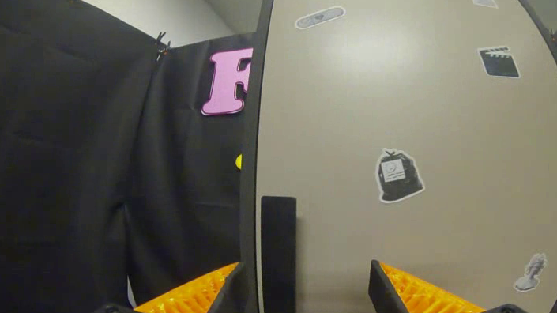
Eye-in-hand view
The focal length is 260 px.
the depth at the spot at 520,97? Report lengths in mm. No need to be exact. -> Around 156mm.
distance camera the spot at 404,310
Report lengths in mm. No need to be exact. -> Around 78mm.
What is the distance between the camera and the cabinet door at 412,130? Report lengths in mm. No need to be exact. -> Roughly 197mm from the viewpoint.
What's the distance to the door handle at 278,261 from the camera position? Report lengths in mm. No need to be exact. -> I'd say 200mm.
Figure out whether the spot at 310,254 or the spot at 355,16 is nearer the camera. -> The spot at 310,254 is nearer.
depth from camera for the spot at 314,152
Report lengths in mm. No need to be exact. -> 225mm or so.
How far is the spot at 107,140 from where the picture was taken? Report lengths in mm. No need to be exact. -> I'd say 1032mm.
